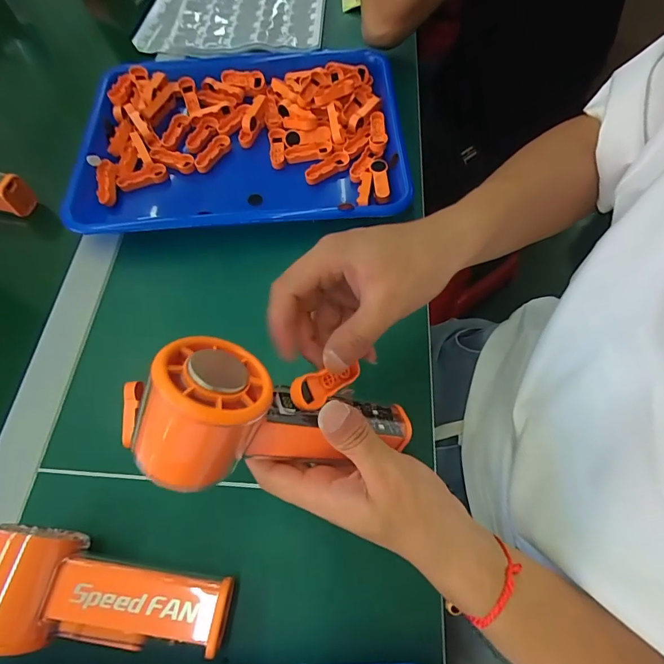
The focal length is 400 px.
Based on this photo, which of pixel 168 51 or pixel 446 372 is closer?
pixel 446 372

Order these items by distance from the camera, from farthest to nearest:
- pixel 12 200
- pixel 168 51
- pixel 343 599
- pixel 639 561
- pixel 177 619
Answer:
pixel 168 51 > pixel 12 200 > pixel 343 599 > pixel 177 619 > pixel 639 561

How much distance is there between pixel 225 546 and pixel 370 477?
0.455 feet

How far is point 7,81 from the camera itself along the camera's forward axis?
0.673 metres

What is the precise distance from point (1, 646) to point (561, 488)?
0.327 m

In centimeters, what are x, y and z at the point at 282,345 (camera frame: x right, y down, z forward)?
(-2.7, 0.7, 22.1)

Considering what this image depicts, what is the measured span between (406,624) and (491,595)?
0.086m

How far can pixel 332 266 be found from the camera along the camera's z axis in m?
0.219

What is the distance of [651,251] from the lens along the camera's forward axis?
224 millimetres

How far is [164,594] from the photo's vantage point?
0.239m

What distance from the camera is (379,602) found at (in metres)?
0.264

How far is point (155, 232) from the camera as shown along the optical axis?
36.8 centimetres

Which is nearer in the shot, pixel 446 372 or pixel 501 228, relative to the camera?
pixel 501 228

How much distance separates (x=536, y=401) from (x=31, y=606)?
1.098 feet

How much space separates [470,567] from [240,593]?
15.1 cm

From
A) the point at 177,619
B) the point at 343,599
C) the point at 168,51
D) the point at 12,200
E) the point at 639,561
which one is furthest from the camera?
the point at 168,51

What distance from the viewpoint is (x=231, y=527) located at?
0.283 meters

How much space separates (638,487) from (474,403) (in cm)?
15.7

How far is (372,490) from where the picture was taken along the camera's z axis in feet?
0.670

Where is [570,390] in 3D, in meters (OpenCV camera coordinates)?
(0.156, 0.039, 0.263)

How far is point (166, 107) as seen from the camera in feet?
1.455

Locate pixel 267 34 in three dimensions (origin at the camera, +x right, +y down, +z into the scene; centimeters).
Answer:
(-8.0, -36.7, 49.4)

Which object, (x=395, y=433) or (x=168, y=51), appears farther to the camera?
(x=168, y=51)
